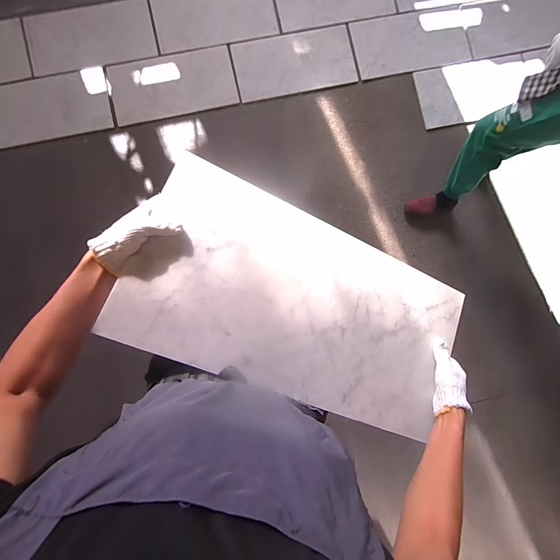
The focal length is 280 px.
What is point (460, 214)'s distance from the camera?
61.75 inches

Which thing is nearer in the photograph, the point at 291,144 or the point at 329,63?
the point at 291,144

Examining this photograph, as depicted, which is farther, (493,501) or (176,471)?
(493,501)

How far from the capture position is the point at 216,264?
1.432 feet

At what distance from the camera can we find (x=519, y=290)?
1.455m

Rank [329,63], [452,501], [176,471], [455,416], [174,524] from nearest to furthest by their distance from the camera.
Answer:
[174,524], [176,471], [452,501], [455,416], [329,63]

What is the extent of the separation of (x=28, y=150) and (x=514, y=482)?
2901mm

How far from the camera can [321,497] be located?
0.697 feet

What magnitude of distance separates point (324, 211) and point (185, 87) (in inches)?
36.48

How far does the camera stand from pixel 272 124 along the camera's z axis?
129.3 centimetres

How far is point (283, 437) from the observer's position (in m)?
0.253

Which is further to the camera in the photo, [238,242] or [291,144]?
[291,144]

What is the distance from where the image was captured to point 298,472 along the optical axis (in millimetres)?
223

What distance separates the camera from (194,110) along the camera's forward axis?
4.517 feet

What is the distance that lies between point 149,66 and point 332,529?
183.9cm

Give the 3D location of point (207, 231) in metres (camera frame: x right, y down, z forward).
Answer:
(-0.116, -0.078, 0.441)

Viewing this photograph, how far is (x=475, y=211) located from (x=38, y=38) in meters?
2.393

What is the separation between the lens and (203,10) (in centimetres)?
137.5

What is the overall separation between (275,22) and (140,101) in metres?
0.789

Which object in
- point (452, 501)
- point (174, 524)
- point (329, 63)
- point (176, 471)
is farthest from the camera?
point (329, 63)

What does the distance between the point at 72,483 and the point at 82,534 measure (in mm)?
35

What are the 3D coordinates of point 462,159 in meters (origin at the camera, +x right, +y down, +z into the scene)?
(0.711, -0.469, 1.076)

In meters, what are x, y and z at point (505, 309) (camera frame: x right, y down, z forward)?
(1.202, 0.156, 1.469)
